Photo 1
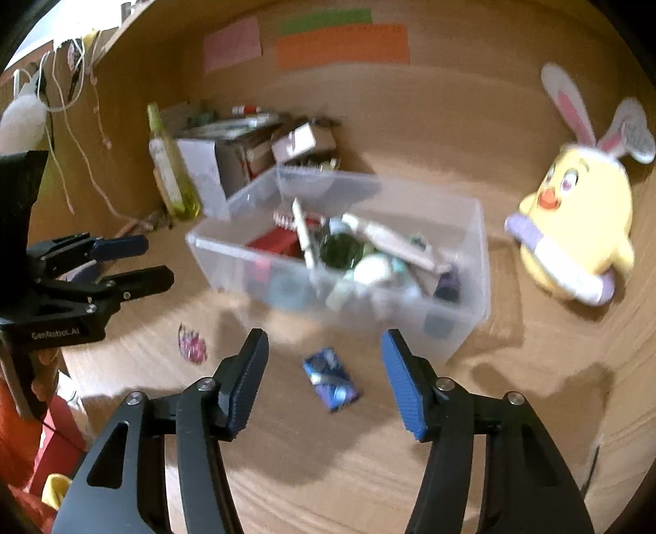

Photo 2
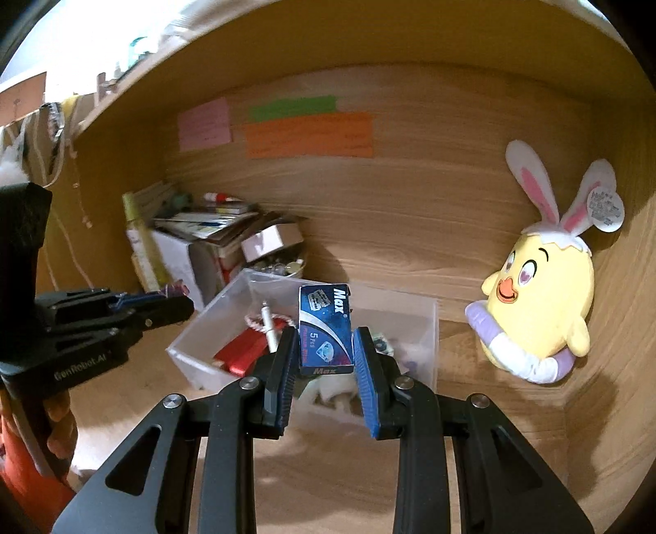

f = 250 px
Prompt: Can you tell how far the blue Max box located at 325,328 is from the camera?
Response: Approximately 12.5 centimeters.

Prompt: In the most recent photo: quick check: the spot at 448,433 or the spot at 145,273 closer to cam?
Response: The spot at 448,433, I think.

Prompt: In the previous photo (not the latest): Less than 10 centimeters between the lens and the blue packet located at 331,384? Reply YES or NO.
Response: NO

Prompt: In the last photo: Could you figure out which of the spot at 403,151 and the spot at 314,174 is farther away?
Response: It would be the spot at 314,174.

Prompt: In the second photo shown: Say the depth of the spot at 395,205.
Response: Estimated at 33.4 centimeters.

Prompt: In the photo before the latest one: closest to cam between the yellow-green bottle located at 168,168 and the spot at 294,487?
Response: That would be the spot at 294,487.

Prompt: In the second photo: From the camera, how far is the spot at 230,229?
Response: About 36.3 centimeters.

